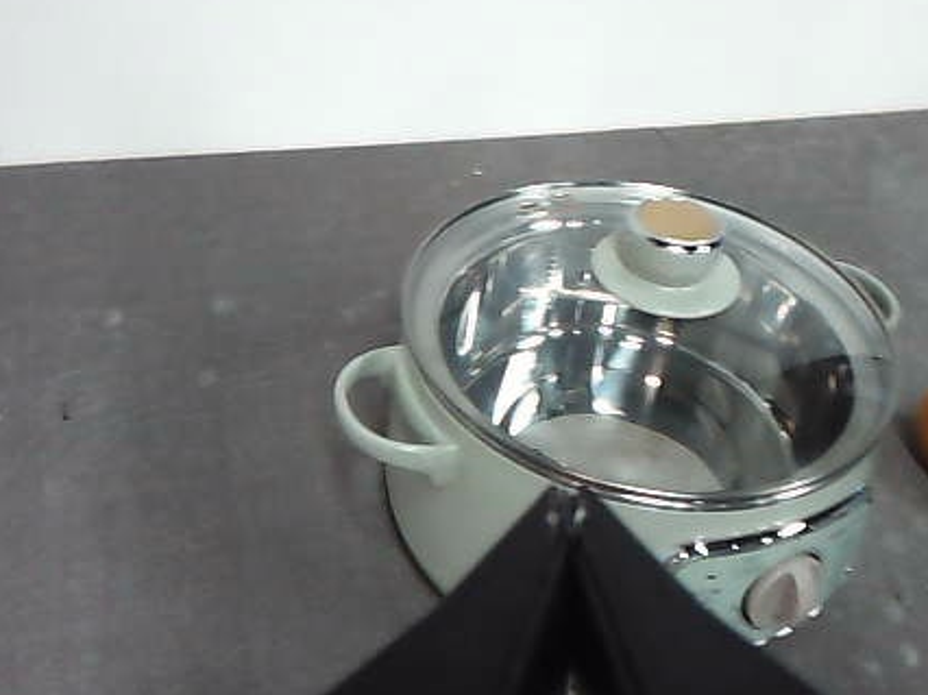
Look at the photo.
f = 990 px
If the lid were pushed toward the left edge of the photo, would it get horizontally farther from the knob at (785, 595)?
Yes
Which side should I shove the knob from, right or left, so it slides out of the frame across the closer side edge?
Left
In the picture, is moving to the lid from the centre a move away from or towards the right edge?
Towards
